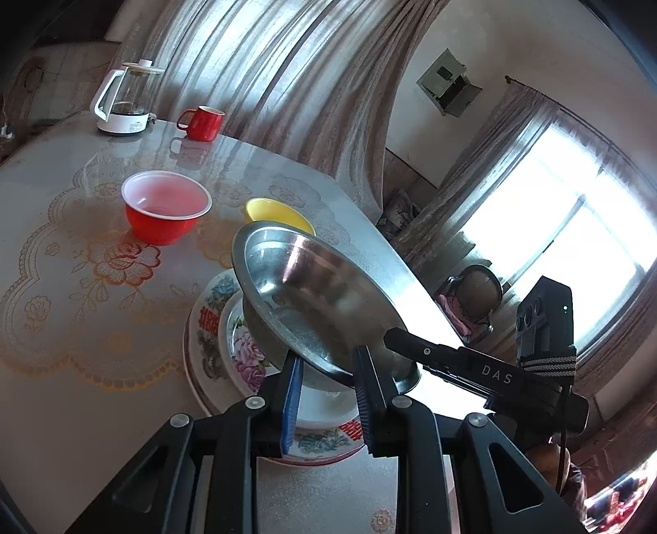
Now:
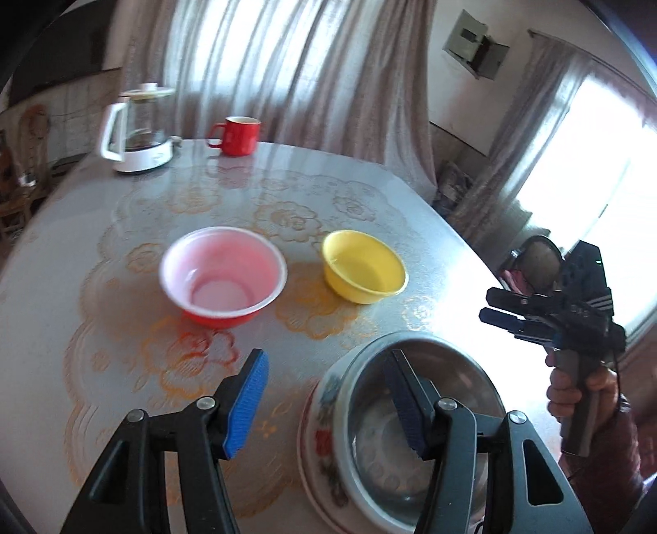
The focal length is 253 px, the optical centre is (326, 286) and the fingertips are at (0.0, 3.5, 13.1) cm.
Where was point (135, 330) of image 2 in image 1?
[86, 234]
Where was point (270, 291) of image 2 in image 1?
[196, 212]
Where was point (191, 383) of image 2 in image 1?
[117, 274]
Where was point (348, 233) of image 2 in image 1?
[270, 202]
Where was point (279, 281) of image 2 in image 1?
[204, 208]
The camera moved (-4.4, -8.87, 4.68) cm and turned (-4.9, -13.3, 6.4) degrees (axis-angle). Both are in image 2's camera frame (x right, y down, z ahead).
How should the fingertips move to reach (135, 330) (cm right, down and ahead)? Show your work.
In image 1: (86, 234)
Lens distortion: too large to triangulate
Estimated depth ≈ 18.2 cm
Right of the camera ≈ -17.7 cm
Down from the camera ≈ 4.0 cm
Offset = (right, down, depth) − fingertips = (-17.7, 4.0, 18.2) − (0.0, 3.5, 13.1) = (-17.7, 0.5, 5.1) cm
Is that point where the fingertips would close? no
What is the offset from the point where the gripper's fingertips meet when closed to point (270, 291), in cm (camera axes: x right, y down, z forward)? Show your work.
In image 1: (196, 212)
Lens distortion: noticeable, but triangulation still works here
Corrected for the turn = (196, 212) rotated by (4.9, 13.3, -6.4) degrees = (253, 207)
Shift in y = 207 − 291 = -84 px
Pixels from centre = 207 − 286 = -79 px
Depth = (focal length × move down − pixels from centre × move ahead) ÷ shift = (253 × (-8.87) − (-79) × 4.68) ÷ (-84) = (-2244.11 − (-369.72)) ÷ (-84) = -1874.39 ÷ (-84) = 22.3 cm
Right of the camera = (x − centre x) × depth ÷ focal length = (270 − 326) × 22.3 ÷ 253 = -4.9 cm
Down from the camera = (y − centre y) × depth ÷ focal length = (291 − 286) × 22.3 ÷ 253 = 0.4 cm
Offset = (right, down, depth) − fingertips = (-4.9, 0.4, 22.3) − (0.0, 3.5, 13.1) = (-4.9, -3.1, 9.2) cm
Is that point where the fingertips would close? no
